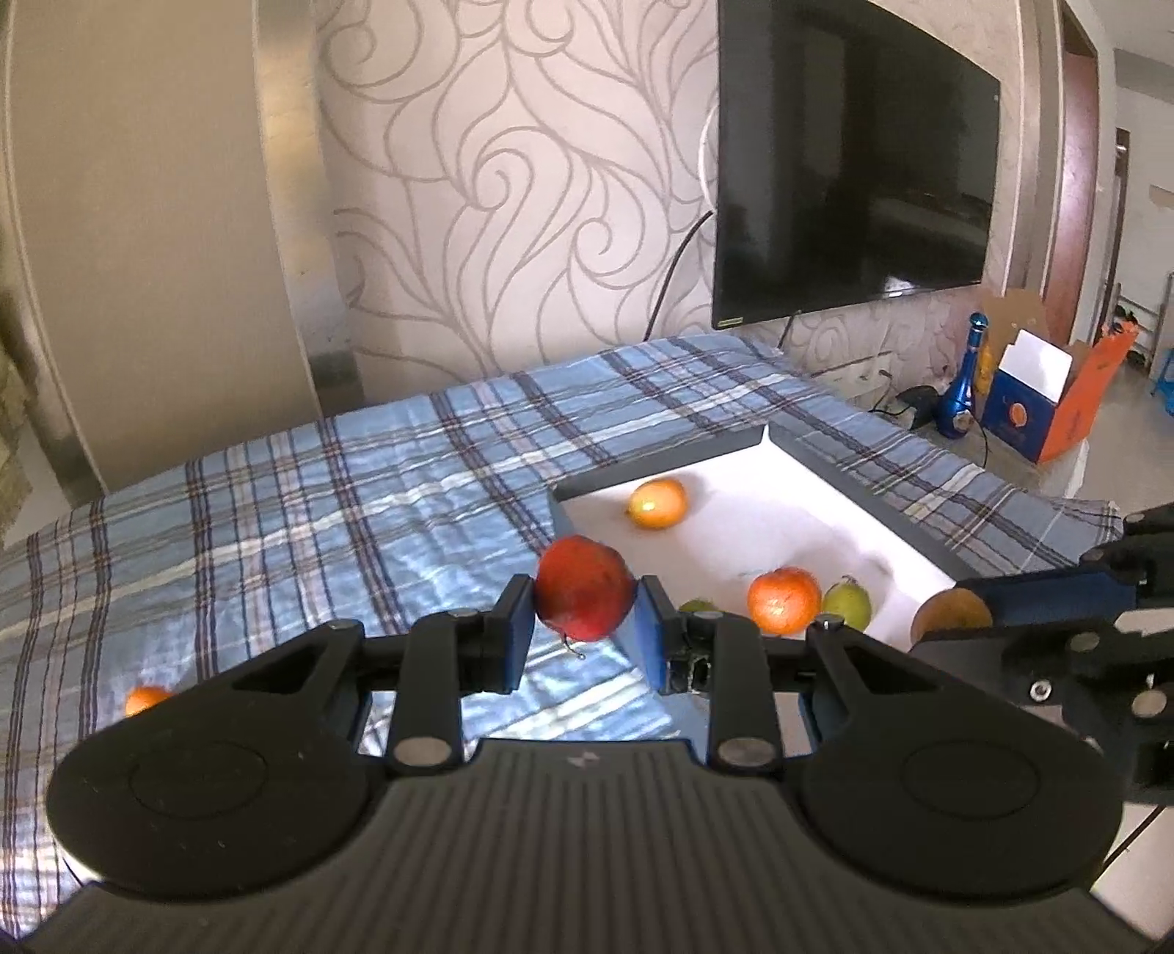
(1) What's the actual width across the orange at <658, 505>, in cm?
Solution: 3.8 cm
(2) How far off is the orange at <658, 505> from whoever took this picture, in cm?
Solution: 34.1 cm
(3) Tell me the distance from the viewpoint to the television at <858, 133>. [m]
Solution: 0.661 m
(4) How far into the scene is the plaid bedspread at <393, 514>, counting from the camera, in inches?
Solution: 15.0 in
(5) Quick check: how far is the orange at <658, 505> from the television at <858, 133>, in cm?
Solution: 72.6 cm
